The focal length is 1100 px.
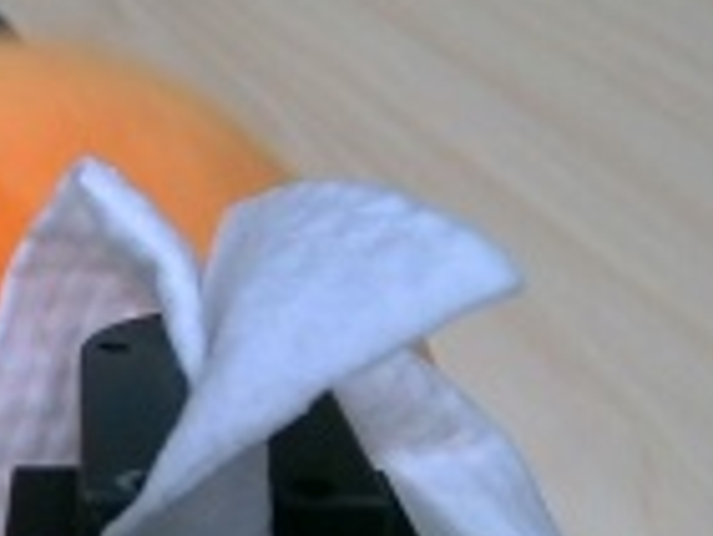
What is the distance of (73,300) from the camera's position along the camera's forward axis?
112mm

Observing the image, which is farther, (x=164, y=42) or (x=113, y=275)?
(x=164, y=42)

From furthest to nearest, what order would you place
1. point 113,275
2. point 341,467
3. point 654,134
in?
point 654,134
point 113,275
point 341,467

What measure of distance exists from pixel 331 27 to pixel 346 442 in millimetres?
281

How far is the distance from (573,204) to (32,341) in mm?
208

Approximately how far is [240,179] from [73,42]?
196 millimetres

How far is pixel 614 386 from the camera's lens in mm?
256

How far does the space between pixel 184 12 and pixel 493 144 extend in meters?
0.11

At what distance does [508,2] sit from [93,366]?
0.969 ft

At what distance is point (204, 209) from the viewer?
0.15m

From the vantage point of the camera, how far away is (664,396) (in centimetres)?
25.5

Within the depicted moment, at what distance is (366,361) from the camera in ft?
0.27

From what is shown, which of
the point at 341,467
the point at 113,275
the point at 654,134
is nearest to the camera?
the point at 341,467

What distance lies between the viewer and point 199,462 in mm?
73

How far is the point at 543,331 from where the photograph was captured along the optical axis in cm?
26.6

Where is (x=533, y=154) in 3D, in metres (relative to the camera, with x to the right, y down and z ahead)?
(0.044, -0.029, 0.311)

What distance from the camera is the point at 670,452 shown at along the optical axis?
245 mm

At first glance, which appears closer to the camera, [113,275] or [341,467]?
[341,467]

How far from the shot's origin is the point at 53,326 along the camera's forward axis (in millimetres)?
111

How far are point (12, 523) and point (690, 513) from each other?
0.18 metres

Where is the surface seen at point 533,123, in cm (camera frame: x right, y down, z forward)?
(4.5, -3.9, 32.1)

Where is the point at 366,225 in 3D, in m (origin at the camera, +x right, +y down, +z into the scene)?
(0.000, -0.004, 0.097)
